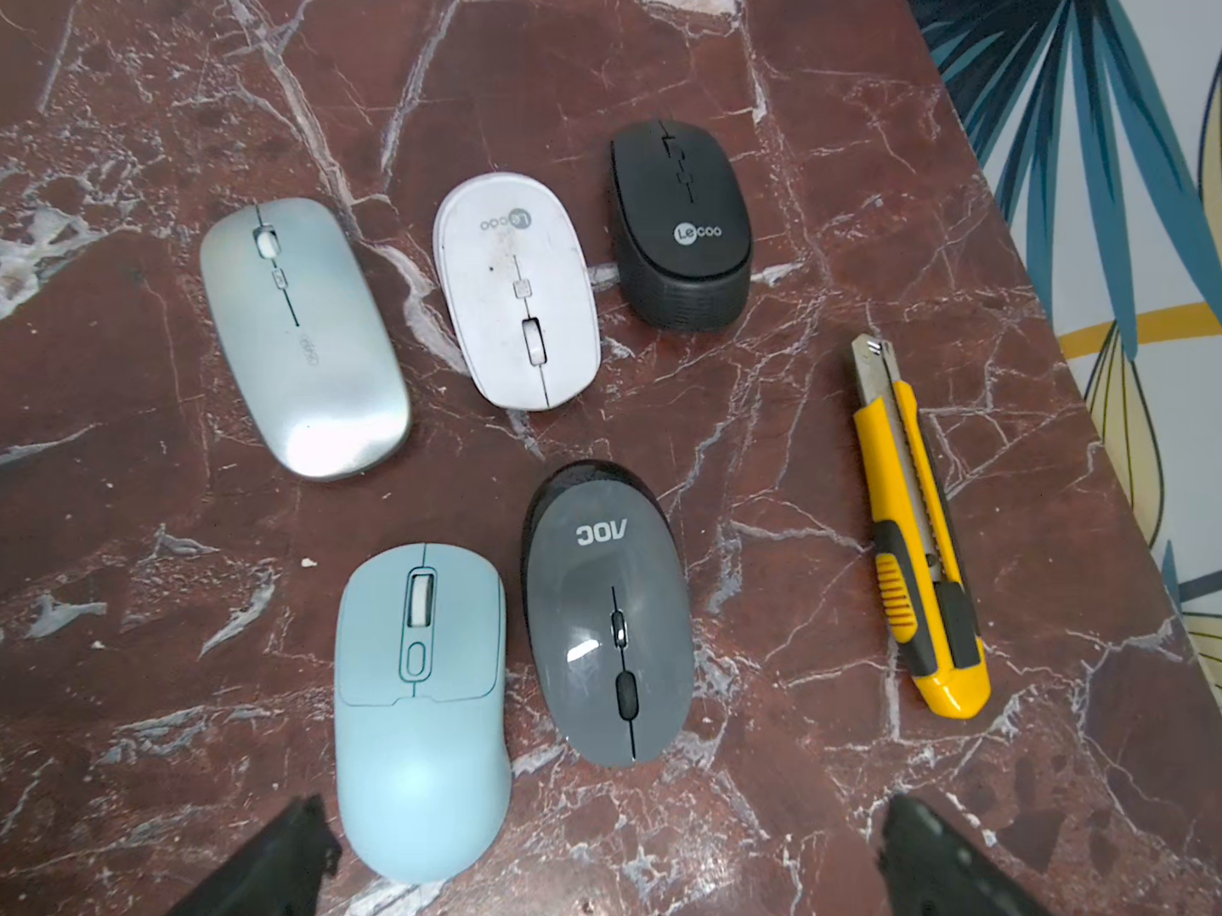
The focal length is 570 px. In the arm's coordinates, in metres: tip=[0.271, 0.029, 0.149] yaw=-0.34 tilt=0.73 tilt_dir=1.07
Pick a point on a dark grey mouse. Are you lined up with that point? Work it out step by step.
Dark grey mouse: at (602, 575)
Spot straight below the gripper: (557, 734)
Error right in the image ~ 0.013 m
Error up in the image ~ 0.053 m
Image right, in the arm's axes = (cos(yaw), sin(yaw)) = (cos(-0.34), sin(-0.34)) = (0.943, -0.333)
Image up, in the arm's axes = (-sin(yaw), cos(yaw)) = (0.333, 0.943)
Move = error right * image right + error up * image up = 0.013 * (0.943, -0.333) + 0.053 * (0.333, 0.943) = (0.030, 0.046) m
Target = tip + move = (0.271, 0.029) + (0.030, 0.046) = (0.301, 0.075) m
Length of the move = sqrt(0.030**2 + 0.046**2) = 0.055 m
Lined up (within 0.02 m)? 0.055 >= 0.02, so no
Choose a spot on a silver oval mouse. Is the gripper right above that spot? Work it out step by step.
Silver oval mouse: at (291, 302)
Spot straight below the gripper: (557, 734)
Error right in the image ~ -0.107 m
Error up in the image ~ 0.146 m
Image right, in the arm's axes = (cos(yaw), sin(yaw)) = (cos(-0.34), sin(-0.34)) = (0.943, -0.333)
Image up, in the arm's axes = (-sin(yaw), cos(yaw)) = (0.333, 0.943)
Move = error right * image right + error up * image up = -0.107 * (0.943, -0.333) + 0.146 * (0.333, 0.943) = (-0.052, 0.173) m
Target = tip + move = (0.271, 0.029) + (-0.052, 0.173) = (0.219, 0.202) m
Length of the move = sqrt((-0.052)**2 + 0.173**2) = 0.181 m
Lined up (within 0.02 m)? 0.181 >= 0.02, so no
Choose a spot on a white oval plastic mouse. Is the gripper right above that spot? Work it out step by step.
White oval plastic mouse: at (511, 270)
Spot straight below the gripper: (557, 734)
Error right in the image ~ -0.025 m
Error up in the image ~ 0.164 m
Image right, in the arm's axes = (cos(yaw), sin(yaw)) = (cos(-0.34), sin(-0.34)) = (0.943, -0.333)
Image up, in the arm's axes = (-sin(yaw), cos(yaw)) = (0.333, 0.943)
Move = error right * image right + error up * image up = -0.025 * (0.943, -0.333) + 0.164 * (0.333, 0.943) = (0.031, 0.163) m
Target = tip + move = (0.271, 0.029) + (0.031, 0.163) = (0.302, 0.192) m
Length of the move = sqrt(0.031**2 + 0.163**2) = 0.166 m
Lined up (within 0.02 m)? 0.166 >= 0.02, so no
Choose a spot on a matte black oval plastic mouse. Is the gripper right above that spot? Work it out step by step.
Matte black oval plastic mouse: at (681, 228)
Spot straight below the gripper: (557, 734)
Error right in the image ~ 0.044 m
Error up in the image ~ 0.190 m
Image right, in the arm's axes = (cos(yaw), sin(yaw)) = (cos(-0.34), sin(-0.34)) = (0.943, -0.333)
Image up, in the arm's axes = (-sin(yaw), cos(yaw)) = (0.333, 0.943)
Move = error right * image right + error up * image up = 0.044 * (0.943, -0.333) + 0.190 * (0.333, 0.943) = (0.105, 0.165) m
Target = tip + move = (0.271, 0.029) + (0.105, 0.165) = (0.376, 0.194) m
Length of the move = sqrt(0.105**2 + 0.165**2) = 0.196 m
Lined up (within 0.02 m)? 0.196 >= 0.02, so no
